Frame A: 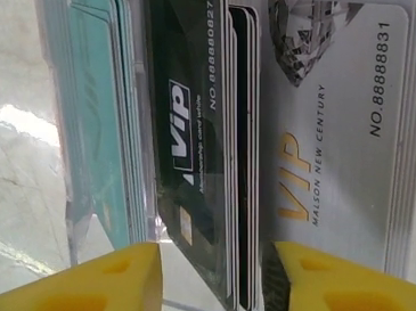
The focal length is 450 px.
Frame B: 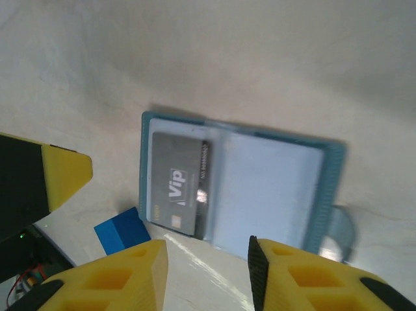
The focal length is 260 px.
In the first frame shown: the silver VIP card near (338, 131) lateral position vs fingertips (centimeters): right: 2.9
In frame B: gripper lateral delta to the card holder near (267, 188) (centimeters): right: 4.1
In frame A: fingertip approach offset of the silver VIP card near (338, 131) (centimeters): 2.3
